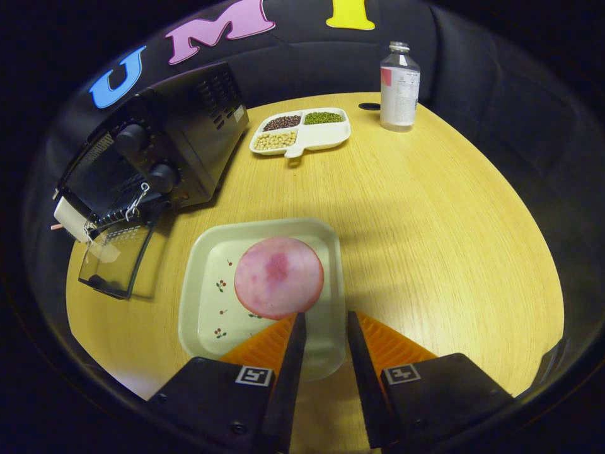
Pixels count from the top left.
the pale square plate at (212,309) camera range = 169 mm.
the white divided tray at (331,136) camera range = 273 mm.
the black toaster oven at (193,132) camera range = 186 mm.
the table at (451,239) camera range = 157 mm.
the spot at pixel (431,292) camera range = 136 mm.
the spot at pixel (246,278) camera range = 178 mm.
